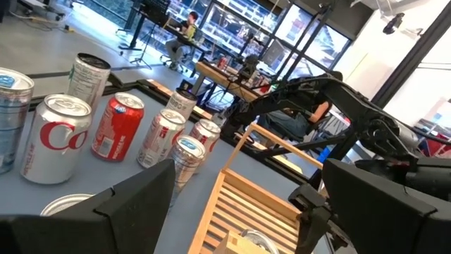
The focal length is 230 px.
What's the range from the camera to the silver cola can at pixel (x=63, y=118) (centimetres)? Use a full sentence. Seen from the camera, the silver cola can at pixel (x=63, y=118) lies at a depth of 29.3 cm.
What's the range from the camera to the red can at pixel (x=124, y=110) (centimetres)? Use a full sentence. Seen from the camera, the red can at pixel (x=124, y=110) lies at a depth of 38.4 cm.
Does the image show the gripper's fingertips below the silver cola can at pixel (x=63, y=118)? Yes.
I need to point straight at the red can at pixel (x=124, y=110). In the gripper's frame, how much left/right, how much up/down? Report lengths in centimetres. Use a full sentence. To center the red can at pixel (x=124, y=110) on the tool axis, the gripper moves 18.7 cm to the left and 4.6 cm down.
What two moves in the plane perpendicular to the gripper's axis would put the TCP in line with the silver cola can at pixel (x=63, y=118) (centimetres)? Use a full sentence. The alignment correction needed for the silver cola can at pixel (x=63, y=118) in the end effector's frame is 22.4 cm to the left and 3.2 cm down.
